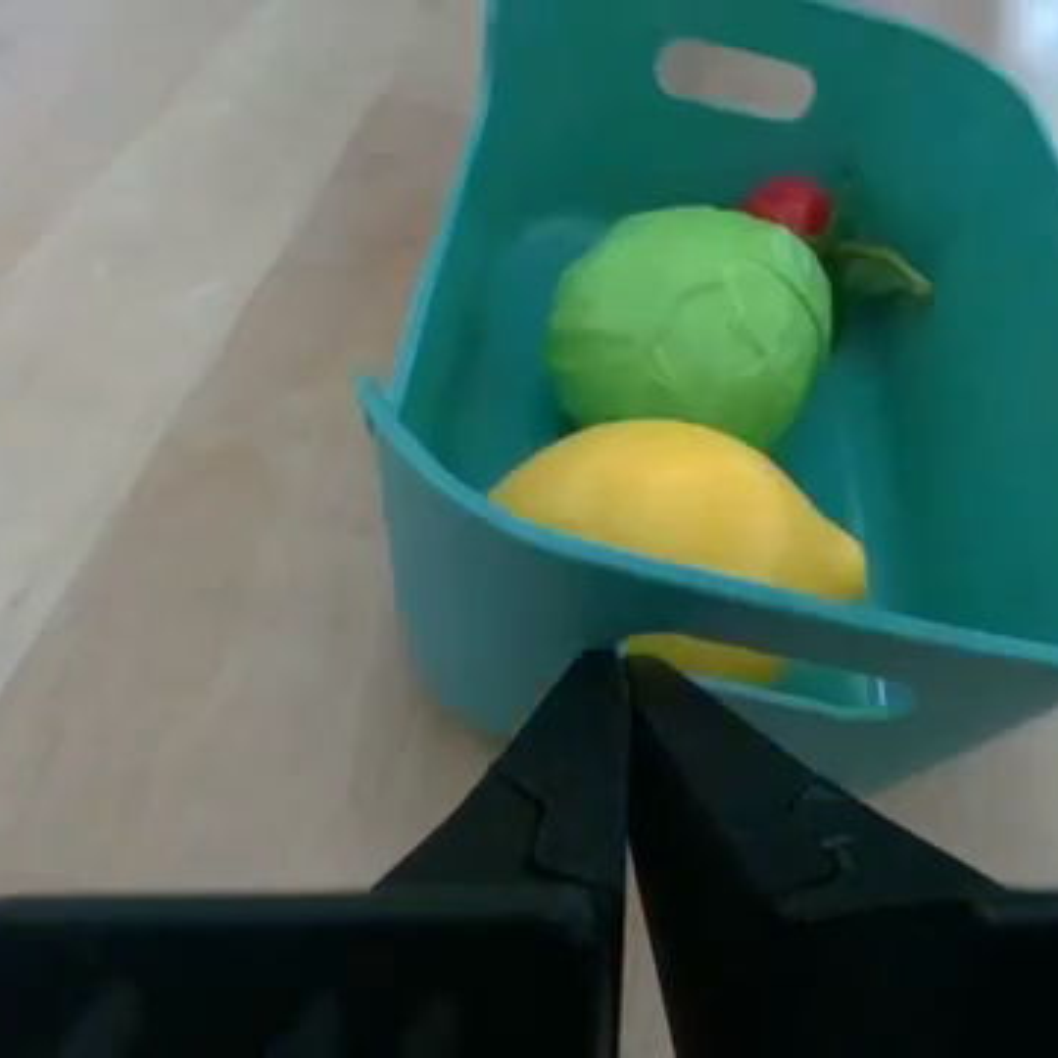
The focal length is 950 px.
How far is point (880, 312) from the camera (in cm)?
20.2
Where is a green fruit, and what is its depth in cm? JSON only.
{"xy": [689, 324], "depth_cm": 16.1}
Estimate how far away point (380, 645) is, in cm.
15.1
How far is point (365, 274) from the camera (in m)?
0.209
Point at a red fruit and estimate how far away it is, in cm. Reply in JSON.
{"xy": [792, 201], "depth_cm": 19.8}
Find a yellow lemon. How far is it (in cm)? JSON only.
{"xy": [656, 486], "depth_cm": 13.3}
